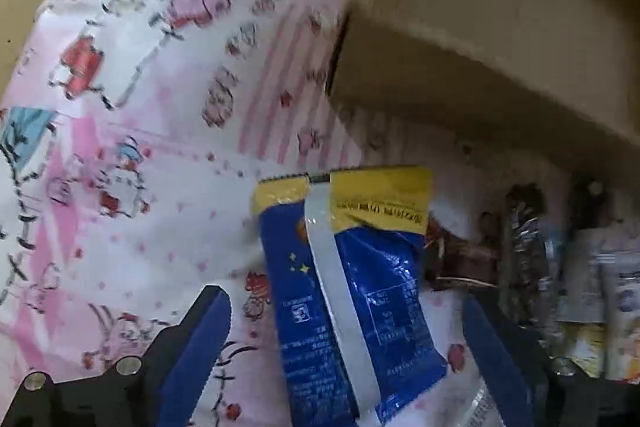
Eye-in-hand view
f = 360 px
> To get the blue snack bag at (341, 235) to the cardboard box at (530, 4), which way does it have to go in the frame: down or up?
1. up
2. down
1. up
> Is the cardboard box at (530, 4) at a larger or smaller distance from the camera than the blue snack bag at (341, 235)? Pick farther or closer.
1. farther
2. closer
1. farther
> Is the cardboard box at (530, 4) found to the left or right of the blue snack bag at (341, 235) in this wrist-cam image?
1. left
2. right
2. right
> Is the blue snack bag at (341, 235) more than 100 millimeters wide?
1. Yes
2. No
2. No
